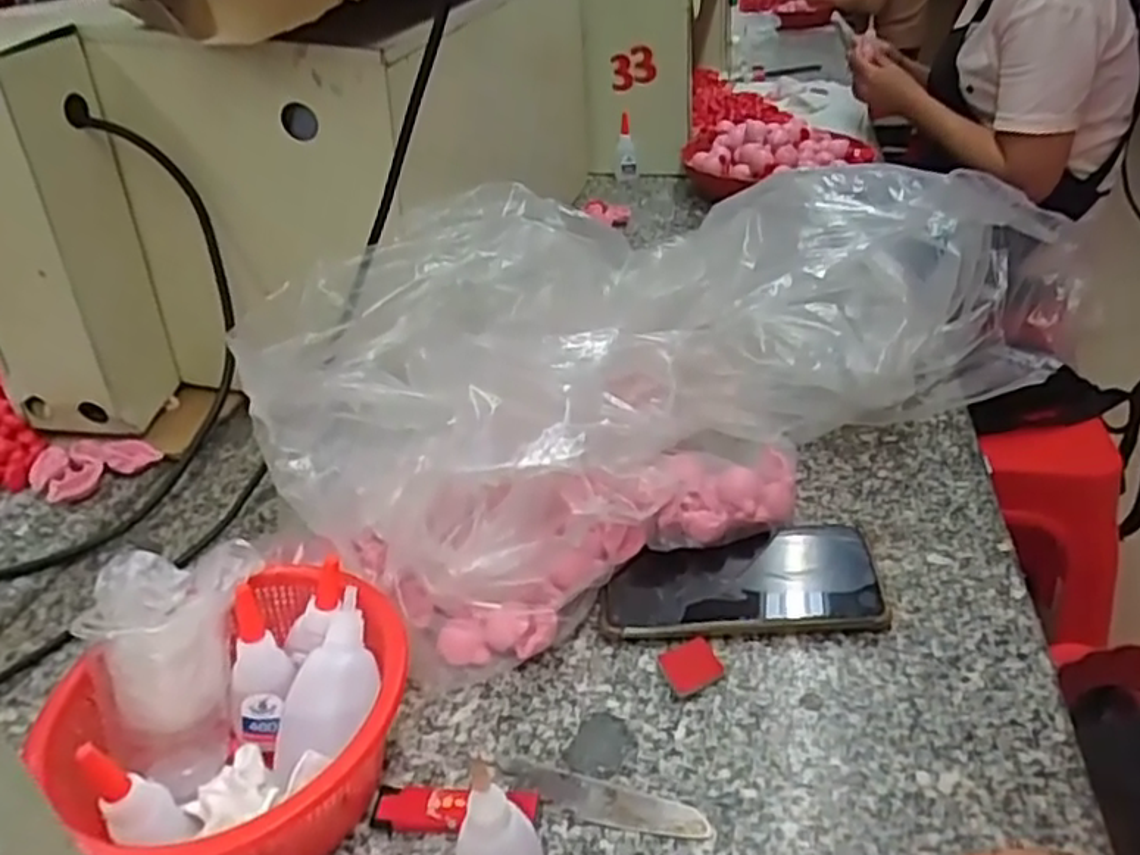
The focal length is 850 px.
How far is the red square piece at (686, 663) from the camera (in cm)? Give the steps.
Edge pixels: (665, 681), (714, 651)
Real size ≈ 3.1 cm
Apparent size = sqrt((714 - 665)^2 + (681 - 651)^2) = 57 px
Distance from the camera = focal length * real size / apparent size = 850 * 3.1 / 57 = 46.2 cm
